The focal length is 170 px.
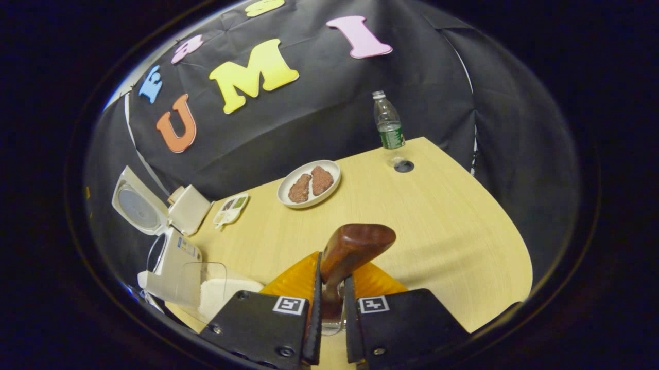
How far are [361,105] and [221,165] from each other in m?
0.679

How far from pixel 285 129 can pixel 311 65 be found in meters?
0.313

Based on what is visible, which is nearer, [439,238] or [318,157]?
[439,238]

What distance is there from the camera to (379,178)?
40.1cm

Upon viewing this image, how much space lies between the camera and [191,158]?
0.622m

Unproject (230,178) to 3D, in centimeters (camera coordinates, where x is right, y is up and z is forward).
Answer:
(-48.1, 5.4, 70.5)

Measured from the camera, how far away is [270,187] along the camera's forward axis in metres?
0.594

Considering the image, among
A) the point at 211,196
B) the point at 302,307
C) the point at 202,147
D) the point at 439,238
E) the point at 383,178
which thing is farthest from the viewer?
the point at 211,196

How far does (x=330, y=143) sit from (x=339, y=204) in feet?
1.137

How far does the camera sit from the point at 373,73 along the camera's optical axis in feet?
1.510

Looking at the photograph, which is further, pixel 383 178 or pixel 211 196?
pixel 211 196

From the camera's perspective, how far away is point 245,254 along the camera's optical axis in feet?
1.152

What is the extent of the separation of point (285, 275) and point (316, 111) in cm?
60.0

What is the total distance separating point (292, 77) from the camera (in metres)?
0.484

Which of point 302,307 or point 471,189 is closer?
point 302,307

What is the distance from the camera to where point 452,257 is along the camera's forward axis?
18.0 cm

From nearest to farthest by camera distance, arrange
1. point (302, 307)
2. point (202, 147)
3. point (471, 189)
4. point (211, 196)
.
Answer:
point (302, 307), point (471, 189), point (202, 147), point (211, 196)

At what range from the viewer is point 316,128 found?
595mm

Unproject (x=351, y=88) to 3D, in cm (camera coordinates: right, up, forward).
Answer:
(7.7, 41.0, 50.1)

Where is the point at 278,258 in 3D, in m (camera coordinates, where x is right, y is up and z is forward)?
(-0.108, -0.167, 0.310)

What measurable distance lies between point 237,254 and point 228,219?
0.631ft

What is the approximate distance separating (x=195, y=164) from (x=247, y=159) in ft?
1.095

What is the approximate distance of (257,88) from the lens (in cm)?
50.5
